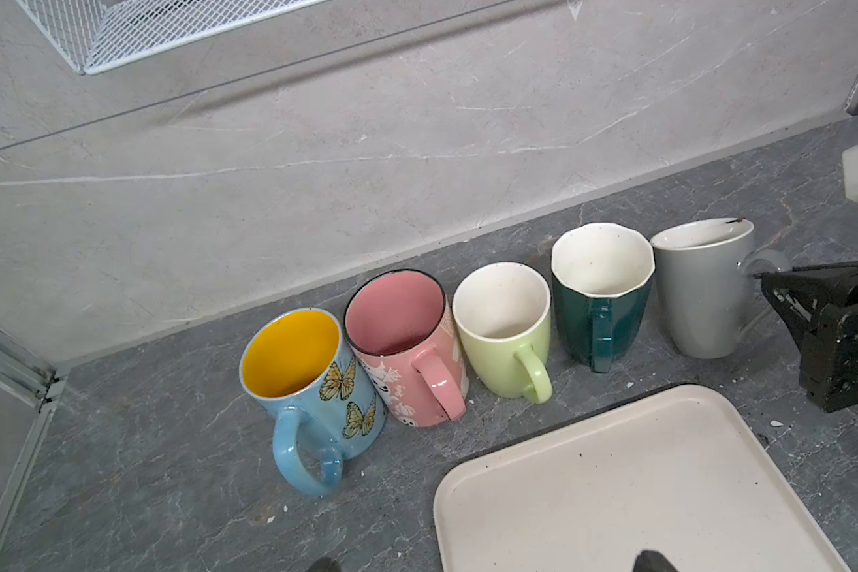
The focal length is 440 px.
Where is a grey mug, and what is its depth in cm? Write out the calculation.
Position in the image: (706, 255)
Edge pixels: (708, 219), (740, 340)
Apparent size = sqrt((740 - 708)^2 + (340 - 219)^2) = 125 px
Physical size ≈ 10.7 cm
Depth = focal length * physical size / apparent size = 440 * 10.7 / 125 = 37.7 cm
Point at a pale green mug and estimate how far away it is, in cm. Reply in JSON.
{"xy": [502, 299], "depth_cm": 40.5}
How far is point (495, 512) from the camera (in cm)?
36.4
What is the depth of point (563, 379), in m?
0.433
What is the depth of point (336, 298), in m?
0.554
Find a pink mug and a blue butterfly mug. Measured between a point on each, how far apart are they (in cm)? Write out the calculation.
Pink mug: at (397, 320), depth ≈ 40.0 cm
Blue butterfly mug: at (301, 359), depth ≈ 39.6 cm
Difference in the image plane ≈ 9.2 cm
Depth difference = 40.0 - 39.6 = 0.4 cm
Straight-line distance = sqrt(difference in the image plane^2 + depth difference^2) = sqrt(9.2^2 + 0.4^2) = 9.2 cm
